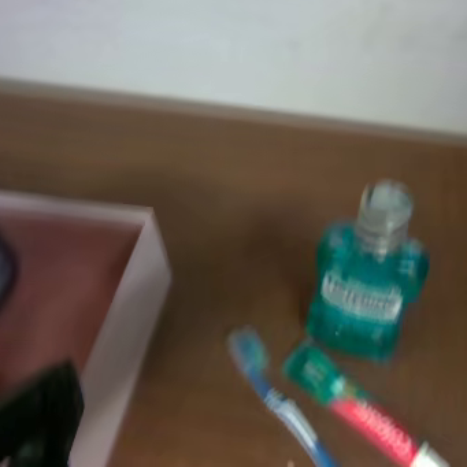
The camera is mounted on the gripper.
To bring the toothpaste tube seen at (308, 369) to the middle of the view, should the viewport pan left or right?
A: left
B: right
B
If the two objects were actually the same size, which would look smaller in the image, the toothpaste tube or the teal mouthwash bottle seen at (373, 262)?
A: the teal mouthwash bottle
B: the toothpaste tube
A
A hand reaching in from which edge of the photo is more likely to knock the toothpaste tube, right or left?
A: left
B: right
B
